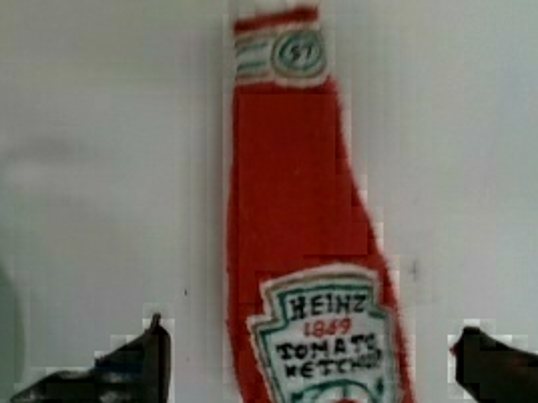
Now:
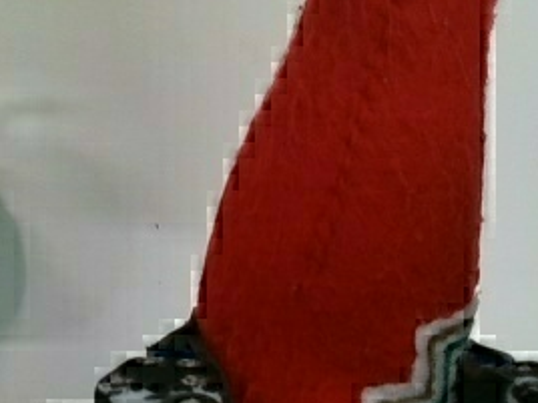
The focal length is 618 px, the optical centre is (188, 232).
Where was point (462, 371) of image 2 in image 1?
on the gripper
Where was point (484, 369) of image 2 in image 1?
on the gripper
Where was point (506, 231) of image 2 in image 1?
out of view
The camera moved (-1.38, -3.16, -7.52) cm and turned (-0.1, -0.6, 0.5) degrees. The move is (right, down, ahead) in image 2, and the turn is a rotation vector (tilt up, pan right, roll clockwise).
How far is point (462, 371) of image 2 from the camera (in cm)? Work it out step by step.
In image 1: it moves with the camera, so can't triangulate
Depth by eye: about 13.3 cm
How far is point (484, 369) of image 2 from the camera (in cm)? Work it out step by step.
In image 1: it moves with the camera, so can't triangulate
Depth by eye: about 13.0 cm
